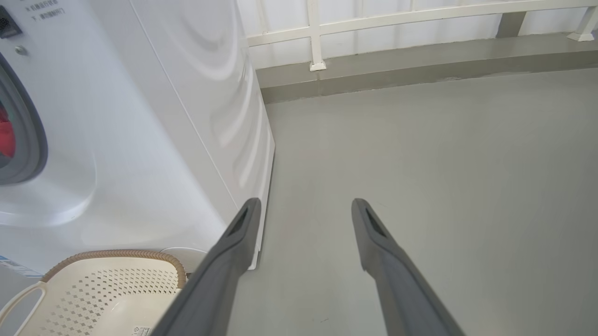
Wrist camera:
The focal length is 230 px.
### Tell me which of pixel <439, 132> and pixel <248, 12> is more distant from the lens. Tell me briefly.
Pixel <248, 12> is further away.

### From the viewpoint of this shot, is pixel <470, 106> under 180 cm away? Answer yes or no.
yes

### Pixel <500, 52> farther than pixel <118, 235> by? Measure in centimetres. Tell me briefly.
47.6 cm farther.

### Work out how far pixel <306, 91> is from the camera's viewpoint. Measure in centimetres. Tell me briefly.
Close to 93.4 cm.

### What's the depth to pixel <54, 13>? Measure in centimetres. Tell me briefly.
About 14.9 cm.

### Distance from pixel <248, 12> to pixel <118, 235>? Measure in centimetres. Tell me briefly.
Roughly 89.8 cm in a straight line.

